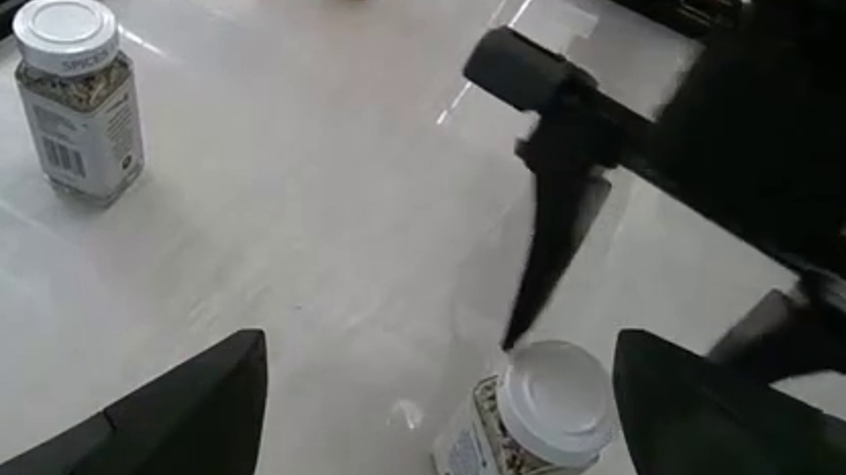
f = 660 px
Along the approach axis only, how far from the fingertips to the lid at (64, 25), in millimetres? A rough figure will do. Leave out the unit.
223
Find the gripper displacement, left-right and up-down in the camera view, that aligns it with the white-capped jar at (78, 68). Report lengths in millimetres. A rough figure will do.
left 153; up 30
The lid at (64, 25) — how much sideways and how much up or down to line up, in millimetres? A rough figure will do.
left 160; up 49
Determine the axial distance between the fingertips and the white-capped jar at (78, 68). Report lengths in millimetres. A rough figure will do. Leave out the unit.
216
